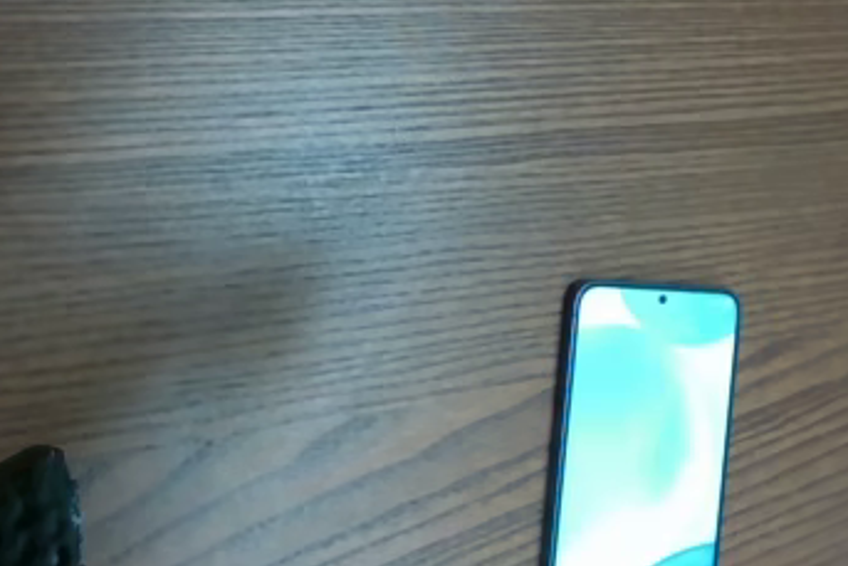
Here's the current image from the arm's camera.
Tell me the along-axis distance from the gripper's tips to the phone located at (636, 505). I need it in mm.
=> approximately 153 millimeters
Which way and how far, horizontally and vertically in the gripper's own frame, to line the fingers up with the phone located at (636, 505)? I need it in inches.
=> 2.6 inches right, then 6.5 inches down
